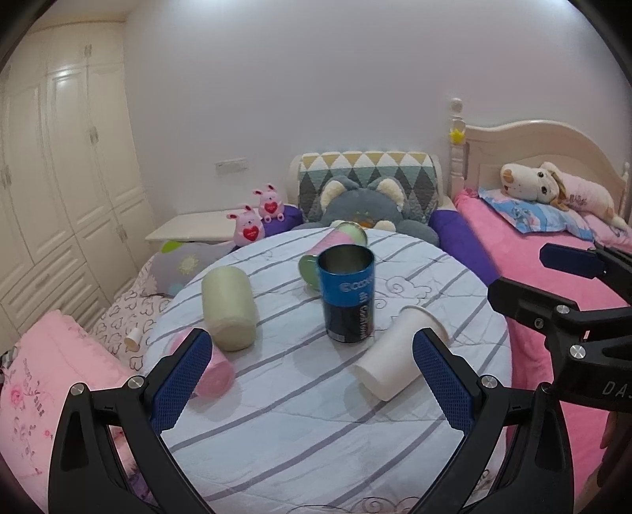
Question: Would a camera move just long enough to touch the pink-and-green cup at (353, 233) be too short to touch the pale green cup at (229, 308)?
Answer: no

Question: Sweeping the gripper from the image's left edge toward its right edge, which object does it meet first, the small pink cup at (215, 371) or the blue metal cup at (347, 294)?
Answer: the small pink cup

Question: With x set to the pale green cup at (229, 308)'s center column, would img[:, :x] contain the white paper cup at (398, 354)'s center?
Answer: no

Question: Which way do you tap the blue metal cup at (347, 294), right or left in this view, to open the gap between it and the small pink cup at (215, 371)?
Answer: right

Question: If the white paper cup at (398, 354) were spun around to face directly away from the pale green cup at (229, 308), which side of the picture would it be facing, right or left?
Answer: right

